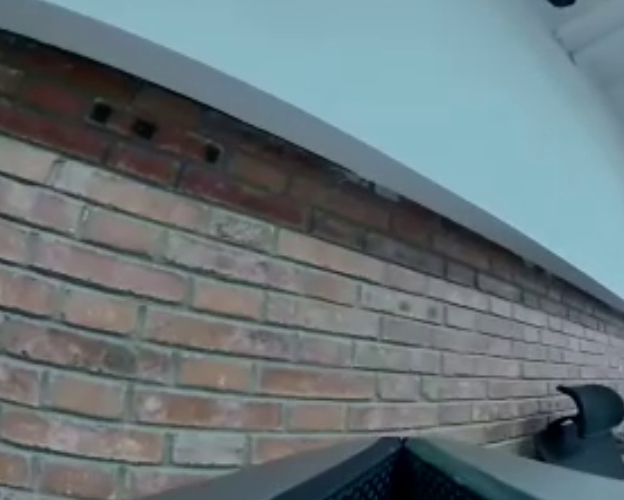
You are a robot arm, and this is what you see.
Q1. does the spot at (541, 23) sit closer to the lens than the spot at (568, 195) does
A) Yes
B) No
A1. B)

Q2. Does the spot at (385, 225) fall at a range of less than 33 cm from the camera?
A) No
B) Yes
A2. A)

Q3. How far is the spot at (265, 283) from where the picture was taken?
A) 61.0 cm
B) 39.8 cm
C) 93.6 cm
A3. A)

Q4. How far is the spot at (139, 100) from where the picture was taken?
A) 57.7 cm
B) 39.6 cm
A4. A)

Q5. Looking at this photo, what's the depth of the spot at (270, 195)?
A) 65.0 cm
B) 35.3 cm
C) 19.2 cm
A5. A)

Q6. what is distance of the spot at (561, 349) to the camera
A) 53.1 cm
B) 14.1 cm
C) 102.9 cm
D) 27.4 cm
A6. C)

